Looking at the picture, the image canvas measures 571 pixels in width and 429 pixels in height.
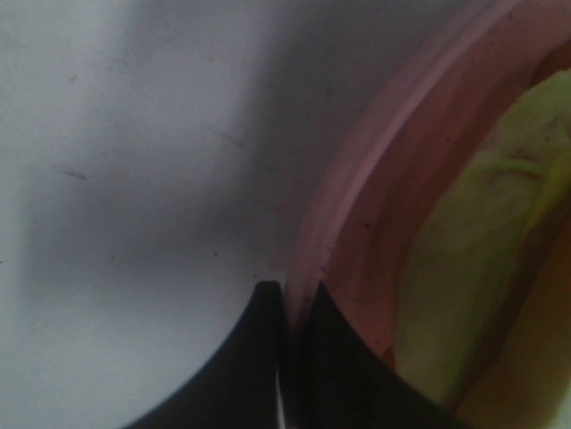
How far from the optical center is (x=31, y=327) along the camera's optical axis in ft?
0.441

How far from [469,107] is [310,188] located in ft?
0.168

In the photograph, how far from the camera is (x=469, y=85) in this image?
120 millimetres

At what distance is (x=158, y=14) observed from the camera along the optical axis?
11.4cm

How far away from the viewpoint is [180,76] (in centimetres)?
12.1

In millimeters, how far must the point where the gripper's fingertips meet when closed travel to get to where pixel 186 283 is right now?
39

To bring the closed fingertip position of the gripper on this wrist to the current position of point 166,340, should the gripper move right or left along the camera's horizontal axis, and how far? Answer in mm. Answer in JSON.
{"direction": "left", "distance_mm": 39}

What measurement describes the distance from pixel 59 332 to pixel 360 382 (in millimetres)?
105

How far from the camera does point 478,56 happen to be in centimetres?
11.9

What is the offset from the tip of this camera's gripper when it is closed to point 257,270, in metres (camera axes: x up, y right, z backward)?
(0.007, -0.009, -0.027)

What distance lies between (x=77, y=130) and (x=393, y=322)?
0.337 ft

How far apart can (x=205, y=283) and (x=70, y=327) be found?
4.2 cm

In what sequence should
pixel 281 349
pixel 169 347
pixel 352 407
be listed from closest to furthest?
pixel 352 407 < pixel 281 349 < pixel 169 347

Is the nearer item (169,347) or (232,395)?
(232,395)

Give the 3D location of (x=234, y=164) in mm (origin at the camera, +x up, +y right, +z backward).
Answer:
(10, -15, -133)

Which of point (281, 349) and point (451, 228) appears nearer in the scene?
point (281, 349)

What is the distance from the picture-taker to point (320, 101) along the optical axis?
0.437 feet

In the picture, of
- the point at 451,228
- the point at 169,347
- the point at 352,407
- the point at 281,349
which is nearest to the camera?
the point at 352,407

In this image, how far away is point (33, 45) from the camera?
110 millimetres

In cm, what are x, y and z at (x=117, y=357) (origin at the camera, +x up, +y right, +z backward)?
(-5.1, -5.4, -14.5)

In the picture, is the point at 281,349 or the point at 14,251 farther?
the point at 14,251

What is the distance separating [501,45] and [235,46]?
0.232 feet

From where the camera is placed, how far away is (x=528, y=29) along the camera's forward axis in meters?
0.118

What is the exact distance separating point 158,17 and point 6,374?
4.54 inches

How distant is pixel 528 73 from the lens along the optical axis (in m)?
0.121

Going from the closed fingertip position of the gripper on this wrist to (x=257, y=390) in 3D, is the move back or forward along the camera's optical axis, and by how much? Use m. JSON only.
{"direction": "back", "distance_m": 0.050}

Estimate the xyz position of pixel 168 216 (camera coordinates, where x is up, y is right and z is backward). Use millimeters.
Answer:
(-6, -35, -133)
